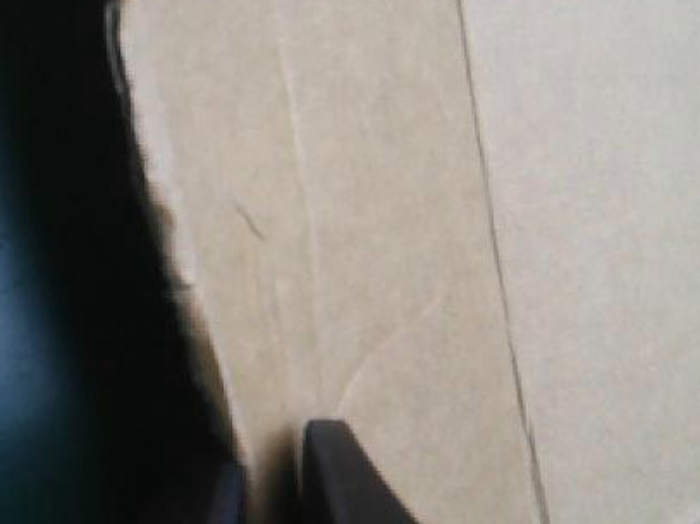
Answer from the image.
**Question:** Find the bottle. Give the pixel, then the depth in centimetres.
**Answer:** I can't answer that: there isn't a bottle in the photo.

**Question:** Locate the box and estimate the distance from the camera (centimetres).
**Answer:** (583, 152), 20.3 cm

